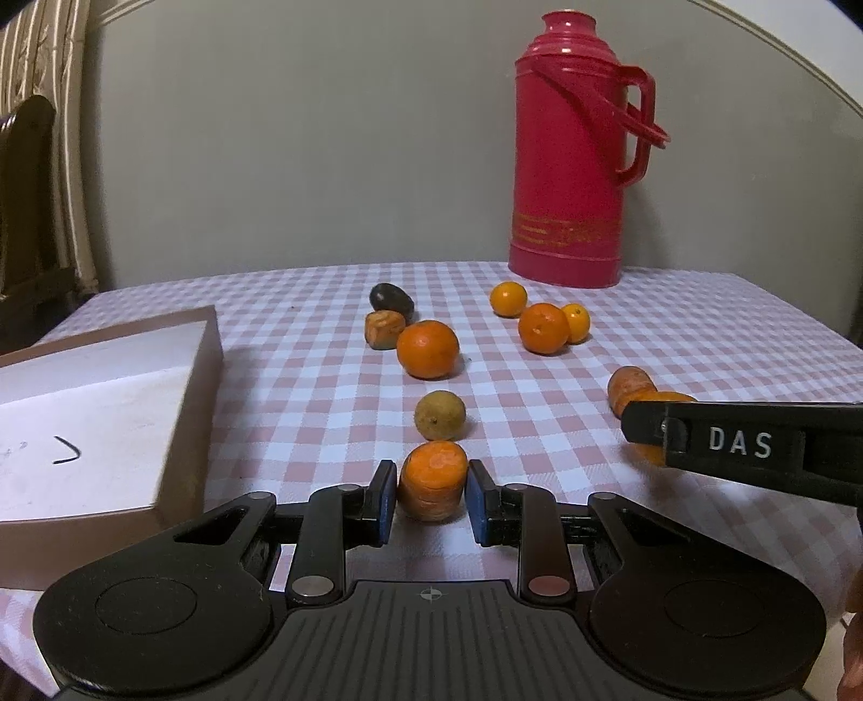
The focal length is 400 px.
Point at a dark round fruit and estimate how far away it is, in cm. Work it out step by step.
Position in the image: (391, 298)
Endpoints: (370, 292), (415, 310)
Apparent span = √((415 - 370)² + (310 - 292)²) = 48 px
True span ≈ 4.1 cm
Distance from the camera = focal length · true span / apparent span = 400 · 4.1 / 48 = 34.2 cm
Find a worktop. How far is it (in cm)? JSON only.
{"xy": [701, 335], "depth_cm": 33.2}
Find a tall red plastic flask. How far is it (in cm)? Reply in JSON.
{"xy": [572, 162], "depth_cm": 38.4}
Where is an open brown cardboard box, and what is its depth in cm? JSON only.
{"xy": [200, 389], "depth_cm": 19.6}
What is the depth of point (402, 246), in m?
0.556
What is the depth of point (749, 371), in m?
0.268
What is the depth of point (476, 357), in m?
0.290
